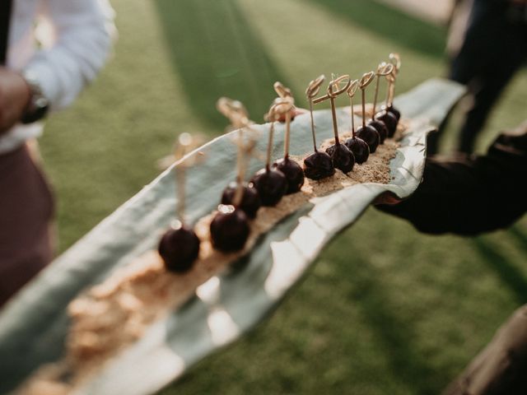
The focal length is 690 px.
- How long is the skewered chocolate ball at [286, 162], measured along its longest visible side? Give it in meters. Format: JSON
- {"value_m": 0.090}
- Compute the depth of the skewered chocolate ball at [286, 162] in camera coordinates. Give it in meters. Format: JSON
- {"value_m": 0.557}
